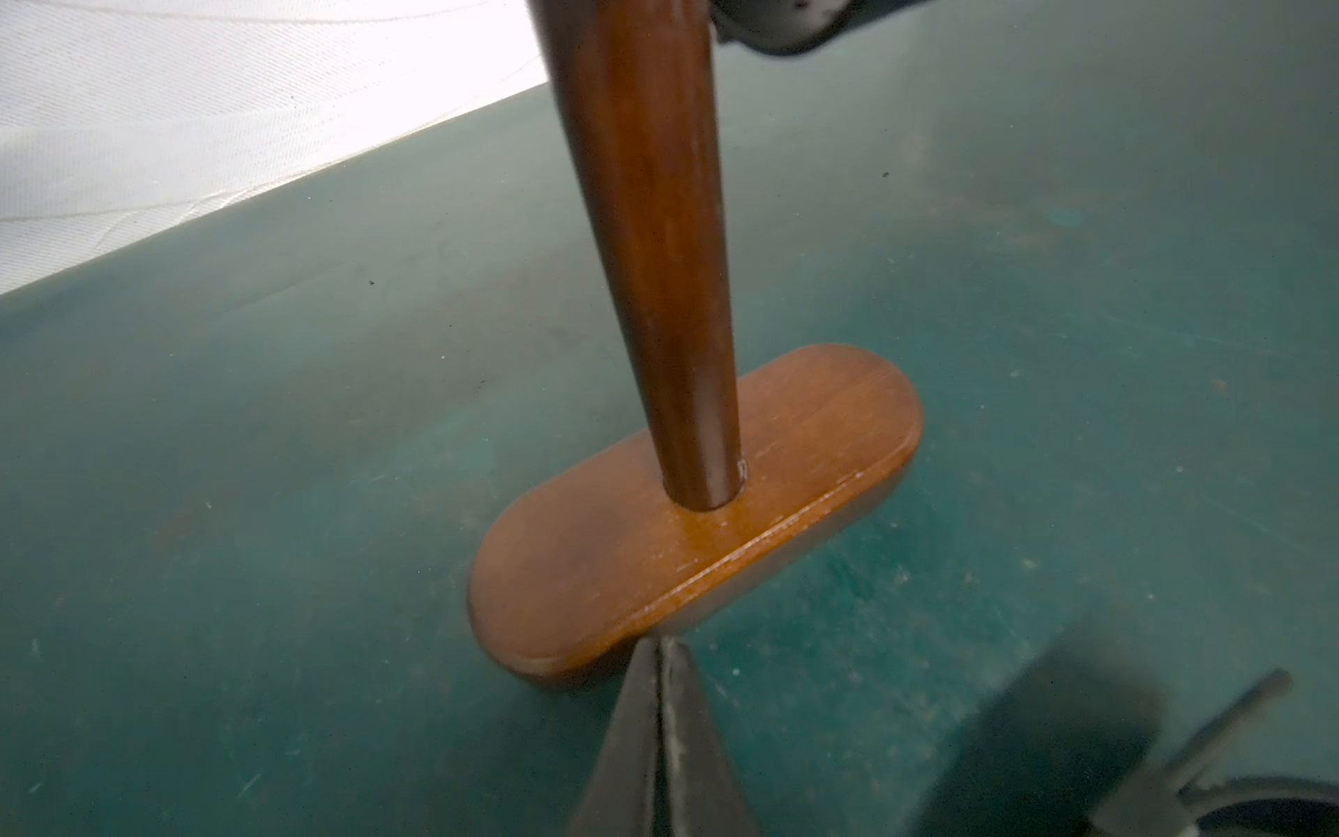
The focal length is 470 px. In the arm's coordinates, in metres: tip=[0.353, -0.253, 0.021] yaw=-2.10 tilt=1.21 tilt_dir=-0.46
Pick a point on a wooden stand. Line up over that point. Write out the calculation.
Wooden stand: pixel (630, 545)
Going straight down, the gripper lands at: (669, 685)
Gap right in the image ≈ -0.007 m
Gap up in the image ≈ 0.024 m
Image right, in the arm's axes = (cos(yaw), sin(yaw)) = (cos(-2.10), sin(-2.10)) = (-0.505, -0.863)
Image up, in the arm's axes = (-sin(yaw), cos(yaw)) = (0.863, -0.505)
Move = gap right · image right + gap up · image up = -0.007 · (-0.505, -0.863) + 0.024 · (0.863, -0.505) = (0.024, -0.006) m
New position = tip + move = (0.353, -0.253) + (0.024, -0.006) = (0.377, -0.259) m
Length of the move = √(0.024² + (-0.006)²) = 0.025 m
Already lined up (within 0.02 m)? 0.025 ≥ 0.02, so no
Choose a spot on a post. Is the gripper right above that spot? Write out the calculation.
Post: pixel (625, 50)
Going straight down, the gripper lands at: (669, 685)
Gap right in the image ≈ 0.011 m, ignoring height (the point only appears left of the landing spot because of the viewpoint)
Gap up in the image ≈ 0.033 m
Image right, in the arm's axes = (cos(yaw), sin(yaw)) = (cos(-2.10), sin(-2.10)) = (-0.505, -0.863)
Image up, in the arm's axes = (-sin(yaw), cos(yaw)) = (0.863, -0.505)
Move = gap right · image right + gap up · image up = 0.011 · (-0.505, -0.863) + 0.033 · (0.863, -0.505) = (0.023, -0.026) m
New position = tip + move = (0.353, -0.253) + (0.023, -0.026) = (0.376, -0.279) m
Length of the move = √(0.023² + (-0.026)²) = 0.035 m
Lined up (within 0.02 m)? 0.035 ≥ 0.02, so no
